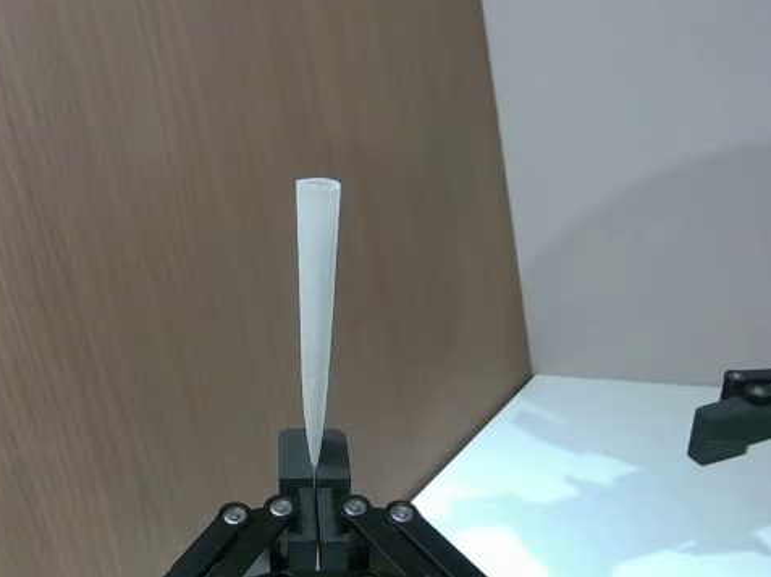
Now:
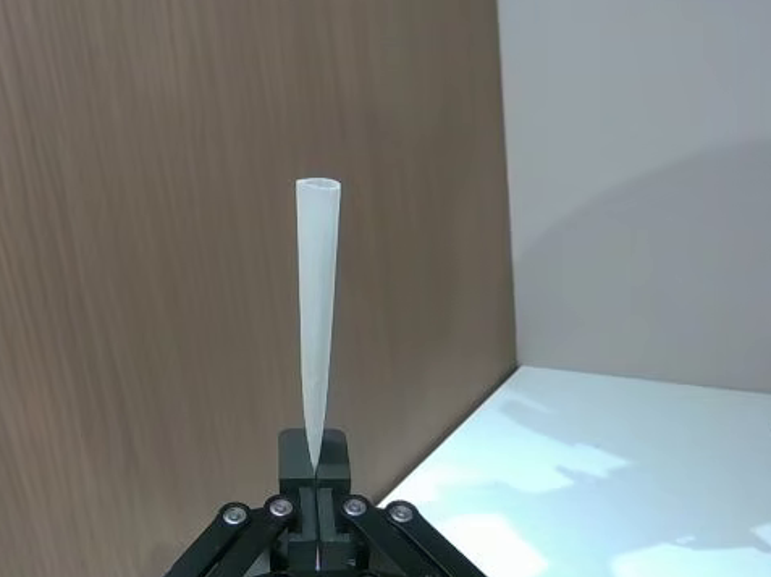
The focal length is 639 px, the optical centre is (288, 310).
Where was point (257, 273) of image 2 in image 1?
[257, 313]
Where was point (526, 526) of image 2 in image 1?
[533, 536]
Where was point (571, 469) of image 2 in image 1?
[579, 479]
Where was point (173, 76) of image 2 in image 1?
[166, 143]
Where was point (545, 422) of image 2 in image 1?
[556, 431]
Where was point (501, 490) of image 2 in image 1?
[511, 502]
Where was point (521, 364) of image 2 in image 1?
[535, 373]
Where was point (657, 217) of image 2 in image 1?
[655, 224]
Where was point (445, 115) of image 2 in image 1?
[437, 142]
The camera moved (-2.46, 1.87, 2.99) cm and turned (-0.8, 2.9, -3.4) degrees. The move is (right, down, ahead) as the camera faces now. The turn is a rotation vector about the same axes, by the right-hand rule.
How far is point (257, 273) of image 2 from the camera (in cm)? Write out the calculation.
Same point in image 1: (257, 313)
Lens distortion: small
With the camera's turn undone = (257, 313) rotated by (0.8, -2.9, 3.4) degrees = (225, 301)
Disparity in x = 225 - 257 = -32 px
Pixels from centre = 225 - 288 = -63 px
Depth = (focal length * move right - pixels from centre * move ahead) / disparity = (639 * (-2.46) - (-63) * 2.99) / (-32) = (-1571.94 - (-188.37)) / (-32) = -1383.57 / (-32) = 43.2 cm
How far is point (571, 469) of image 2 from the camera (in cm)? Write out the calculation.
Same point in image 1: (579, 479)
Lens distortion: small
With the camera's turn undone = (579, 479) rotated by (0.8, -2.9, 3.4) degrees = (530, 482)
Disparity in x = 530 - 571 = -41 px
Pixels from centre = 530 - 288 = 242 px
Depth = (focal length * move right - pixels from centre * move ahead) / disparity = (639 * (-2.46) - 242 * 2.99) / (-41) = (-1571.94 - 723.58) / (-41) = -2295.52 / (-41) = 56.0 cm
